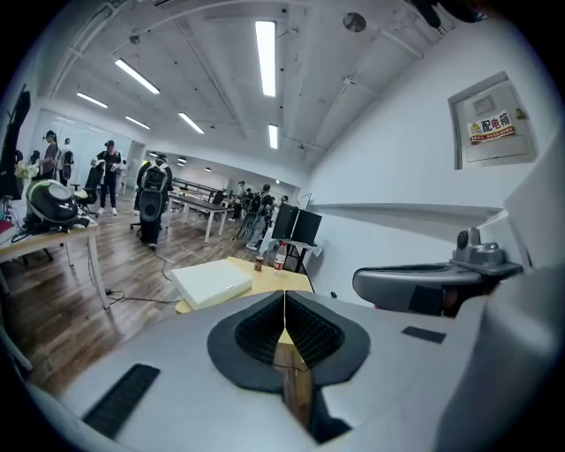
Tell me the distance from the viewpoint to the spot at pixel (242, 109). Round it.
approx. 2.9 m
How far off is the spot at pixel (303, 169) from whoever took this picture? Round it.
approx. 4.9 m
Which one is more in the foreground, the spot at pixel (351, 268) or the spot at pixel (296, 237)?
the spot at pixel (351, 268)
